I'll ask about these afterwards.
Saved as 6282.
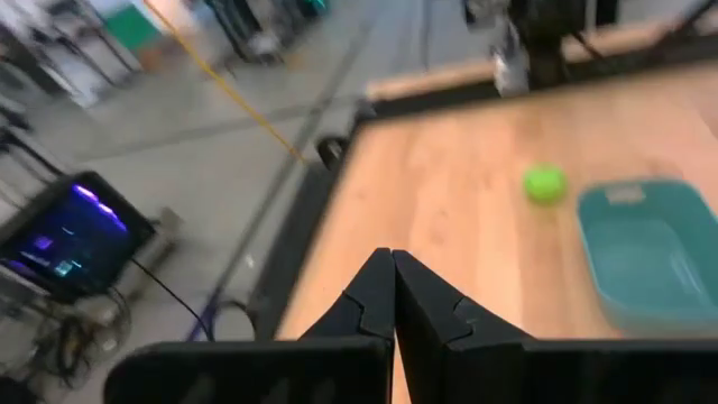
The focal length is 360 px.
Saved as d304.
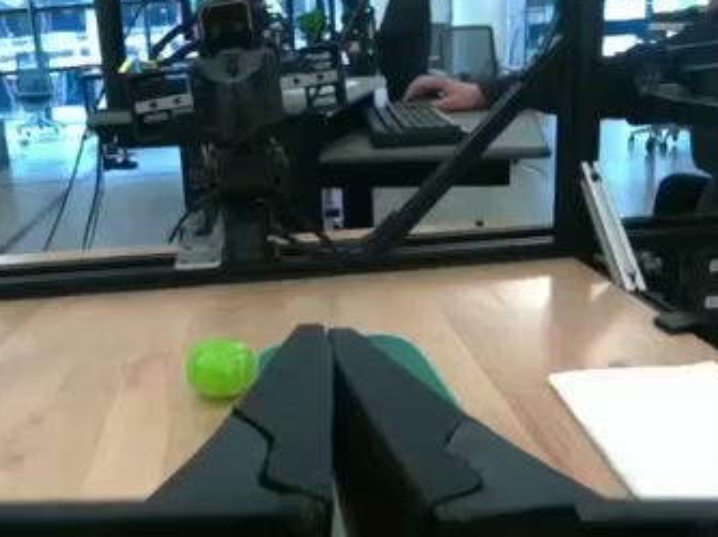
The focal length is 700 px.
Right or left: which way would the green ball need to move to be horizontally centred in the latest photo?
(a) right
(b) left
(a)
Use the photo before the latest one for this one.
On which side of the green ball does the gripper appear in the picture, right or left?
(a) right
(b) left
(b)
